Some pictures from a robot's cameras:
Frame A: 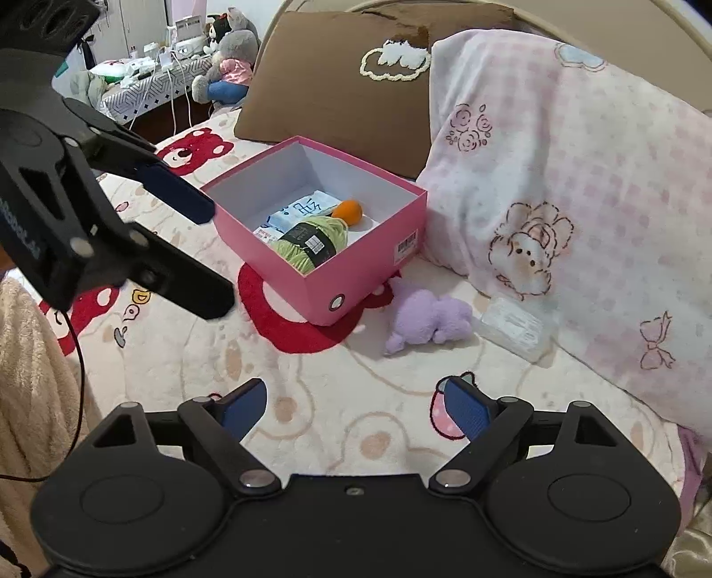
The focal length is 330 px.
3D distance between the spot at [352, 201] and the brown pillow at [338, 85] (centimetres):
26.5
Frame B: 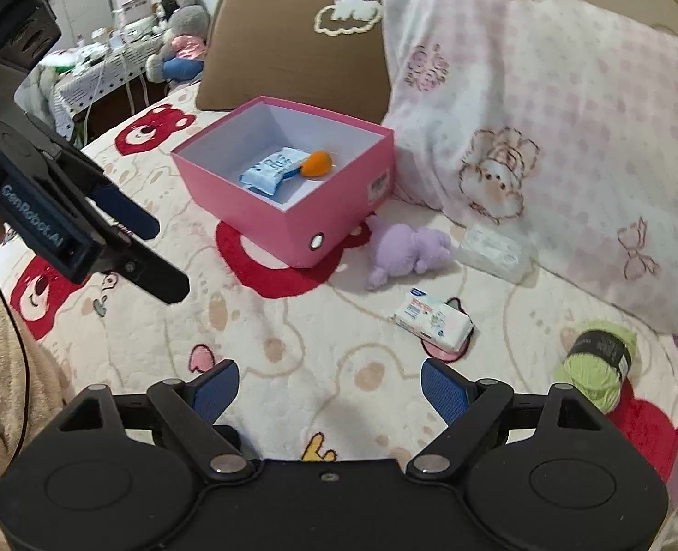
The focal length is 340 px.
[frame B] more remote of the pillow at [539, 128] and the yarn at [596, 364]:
pillow
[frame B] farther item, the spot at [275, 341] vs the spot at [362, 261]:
spot at [362, 261]
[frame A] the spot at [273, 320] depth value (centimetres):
42.5
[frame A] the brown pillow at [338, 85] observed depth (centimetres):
53.3
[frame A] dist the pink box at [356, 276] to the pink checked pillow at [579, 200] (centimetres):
28.9
